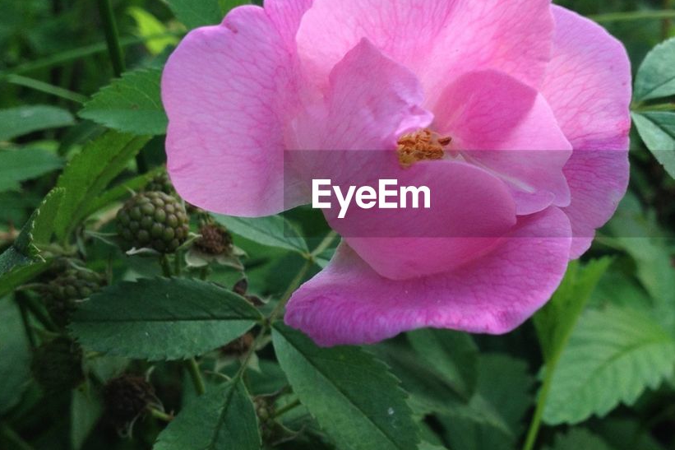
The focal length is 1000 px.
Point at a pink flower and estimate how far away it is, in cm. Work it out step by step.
Position in the image: (412, 118)
Endpoints: (166, 70), (626, 178)
Apparent span = √((626 − 166)² + (178 − 70)²) = 473 px
Physical span ≈ 7.0 cm
Depth = focal length × physical span / apparent span = 1000 × 7.0 / 473 = 14.8 cm
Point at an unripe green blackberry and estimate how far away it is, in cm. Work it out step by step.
Position in the image: (152, 222)
Endpoints: (117, 220), (188, 224)
Apparent span = √((188 − 117)² + (224 − 220)²) = 71 px
Physical span ≈ 1.2 cm
Depth = focal length × physical span / apparent span = 1000 × 1.2 / 71 = 16.9 cm
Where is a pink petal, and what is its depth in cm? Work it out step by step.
Position in the image: (438, 294)
Endpoints: (287, 321), (566, 260)
Apparent span = √((566 − 287)² + (321 − 260)²) = 286 px
Physical span ≈ 4.1 cm
Depth = focal length × physical span / apparent span = 1000 × 4.1 / 286 = 14.3 cm
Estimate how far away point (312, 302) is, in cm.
14.3
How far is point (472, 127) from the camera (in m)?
0.157
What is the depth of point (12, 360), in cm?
23.0
